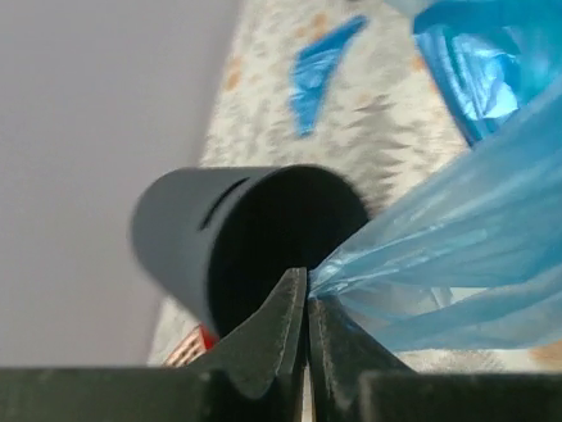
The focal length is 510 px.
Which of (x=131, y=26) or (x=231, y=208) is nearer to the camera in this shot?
(x=231, y=208)

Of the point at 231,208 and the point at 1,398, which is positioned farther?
the point at 231,208

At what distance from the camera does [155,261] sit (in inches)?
20.04

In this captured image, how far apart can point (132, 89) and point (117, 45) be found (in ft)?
0.230

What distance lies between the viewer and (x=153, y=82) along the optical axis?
844mm

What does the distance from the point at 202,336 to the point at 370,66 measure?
399 millimetres

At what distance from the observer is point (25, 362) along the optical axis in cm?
67.8

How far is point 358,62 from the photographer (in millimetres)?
644

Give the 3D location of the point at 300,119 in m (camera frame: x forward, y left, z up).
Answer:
(0.693, -0.028, 0.125)

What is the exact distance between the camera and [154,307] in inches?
31.63

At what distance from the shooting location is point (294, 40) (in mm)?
775

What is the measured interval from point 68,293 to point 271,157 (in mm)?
344

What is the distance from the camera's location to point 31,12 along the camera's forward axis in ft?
2.397

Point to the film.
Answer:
[527,193]

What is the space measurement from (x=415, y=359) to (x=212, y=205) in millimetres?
226

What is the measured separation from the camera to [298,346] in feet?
0.288

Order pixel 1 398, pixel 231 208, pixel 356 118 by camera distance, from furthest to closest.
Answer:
pixel 356 118 → pixel 231 208 → pixel 1 398

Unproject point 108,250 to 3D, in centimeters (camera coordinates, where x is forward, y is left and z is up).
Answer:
(76.5, 25.7, -6.0)
